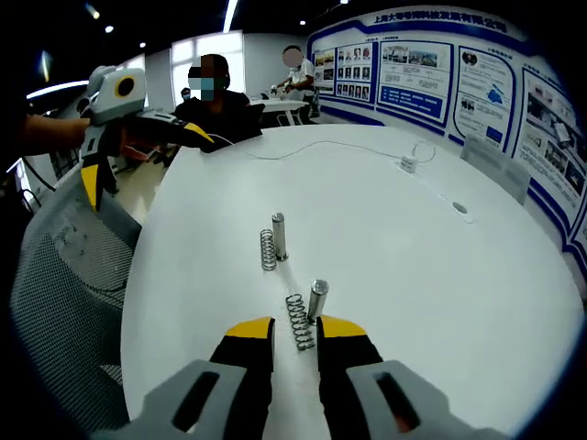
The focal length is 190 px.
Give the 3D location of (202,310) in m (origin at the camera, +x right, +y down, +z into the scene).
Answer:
(-0.094, 0.082, 0.162)

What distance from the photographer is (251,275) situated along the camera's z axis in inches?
7.80

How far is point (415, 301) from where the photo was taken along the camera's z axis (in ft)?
0.55

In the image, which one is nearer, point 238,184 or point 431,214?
point 431,214

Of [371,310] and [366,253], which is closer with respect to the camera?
[371,310]

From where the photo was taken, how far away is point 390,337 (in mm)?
142

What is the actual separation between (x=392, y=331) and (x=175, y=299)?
0.22 m

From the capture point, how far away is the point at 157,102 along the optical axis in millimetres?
2754

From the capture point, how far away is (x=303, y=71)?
192.5cm

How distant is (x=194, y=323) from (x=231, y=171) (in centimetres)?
33.2

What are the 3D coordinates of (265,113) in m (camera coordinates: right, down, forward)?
(-0.383, -1.393, 2.047)

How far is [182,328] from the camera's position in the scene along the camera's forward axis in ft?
0.47

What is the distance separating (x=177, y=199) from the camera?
31.9cm

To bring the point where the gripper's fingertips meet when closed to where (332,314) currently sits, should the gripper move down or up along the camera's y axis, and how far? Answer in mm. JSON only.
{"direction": "down", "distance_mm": 20}

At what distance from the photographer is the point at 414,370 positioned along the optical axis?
4.39 inches

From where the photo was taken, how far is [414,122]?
1805mm

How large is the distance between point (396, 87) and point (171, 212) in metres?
2.79

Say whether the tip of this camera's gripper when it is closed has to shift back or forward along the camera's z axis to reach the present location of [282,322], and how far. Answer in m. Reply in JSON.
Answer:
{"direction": "forward", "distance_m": 0.034}

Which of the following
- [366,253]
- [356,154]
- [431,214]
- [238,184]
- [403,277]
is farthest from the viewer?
[356,154]

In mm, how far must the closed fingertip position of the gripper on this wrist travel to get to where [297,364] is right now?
51

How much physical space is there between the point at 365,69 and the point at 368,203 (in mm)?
3108

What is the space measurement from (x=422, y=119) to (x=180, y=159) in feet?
8.00

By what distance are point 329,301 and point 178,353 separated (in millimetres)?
156

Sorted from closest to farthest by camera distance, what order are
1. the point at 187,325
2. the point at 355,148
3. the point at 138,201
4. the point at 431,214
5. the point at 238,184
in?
1. the point at 187,325
2. the point at 431,214
3. the point at 238,184
4. the point at 355,148
5. the point at 138,201

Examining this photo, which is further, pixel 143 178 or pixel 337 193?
pixel 143 178

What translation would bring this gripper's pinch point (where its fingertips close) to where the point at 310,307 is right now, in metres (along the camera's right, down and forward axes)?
(0.007, 0.002, 0.018)

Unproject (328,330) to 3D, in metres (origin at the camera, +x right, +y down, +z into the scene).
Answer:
(0.015, 0.048, 0.081)
